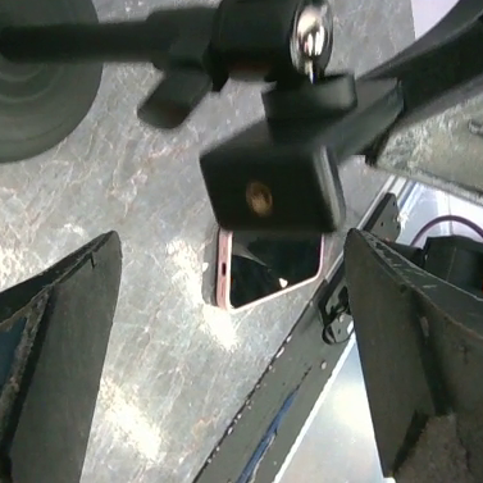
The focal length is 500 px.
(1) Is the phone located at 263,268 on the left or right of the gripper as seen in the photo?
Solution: Right.
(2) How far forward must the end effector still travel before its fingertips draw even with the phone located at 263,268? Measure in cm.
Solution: 13.3 centimetres.
